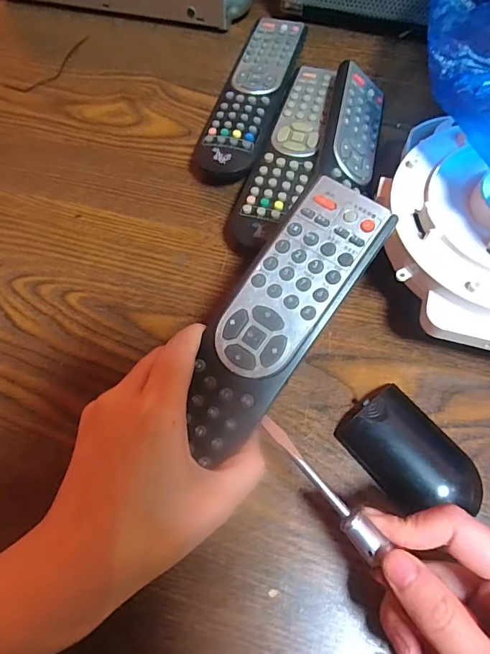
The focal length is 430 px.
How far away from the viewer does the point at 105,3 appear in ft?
1.363

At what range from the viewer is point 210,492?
18.8 cm

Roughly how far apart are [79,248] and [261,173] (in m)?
0.146

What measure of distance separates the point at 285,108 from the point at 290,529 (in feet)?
1.009

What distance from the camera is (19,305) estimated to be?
11.91 inches

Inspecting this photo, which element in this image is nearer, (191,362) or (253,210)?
(191,362)

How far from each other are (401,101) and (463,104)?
0.149m

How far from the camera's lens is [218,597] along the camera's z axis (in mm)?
225

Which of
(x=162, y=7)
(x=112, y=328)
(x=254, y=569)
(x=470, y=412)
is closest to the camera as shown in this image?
(x=254, y=569)

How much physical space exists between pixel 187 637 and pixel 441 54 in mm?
361

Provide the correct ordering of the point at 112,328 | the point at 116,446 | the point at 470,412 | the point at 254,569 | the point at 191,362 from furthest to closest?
the point at 112,328 → the point at 470,412 → the point at 254,569 → the point at 191,362 → the point at 116,446

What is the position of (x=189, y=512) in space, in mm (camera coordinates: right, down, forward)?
(-24, 79, 182)

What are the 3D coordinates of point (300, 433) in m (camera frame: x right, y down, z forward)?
(0.034, 0.064, 0.260)

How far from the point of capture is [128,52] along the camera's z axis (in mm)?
405

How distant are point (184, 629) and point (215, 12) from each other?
0.478m

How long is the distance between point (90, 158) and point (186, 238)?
11.8cm

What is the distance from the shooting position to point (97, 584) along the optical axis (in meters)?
0.168

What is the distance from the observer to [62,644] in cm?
17.0

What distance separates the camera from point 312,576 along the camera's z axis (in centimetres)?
22.8

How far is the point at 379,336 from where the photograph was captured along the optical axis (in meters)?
0.284

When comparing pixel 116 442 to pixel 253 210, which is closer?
pixel 116 442

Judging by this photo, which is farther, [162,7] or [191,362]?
[162,7]

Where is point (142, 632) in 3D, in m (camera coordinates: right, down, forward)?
(-0.053, 0.158, 0.222)
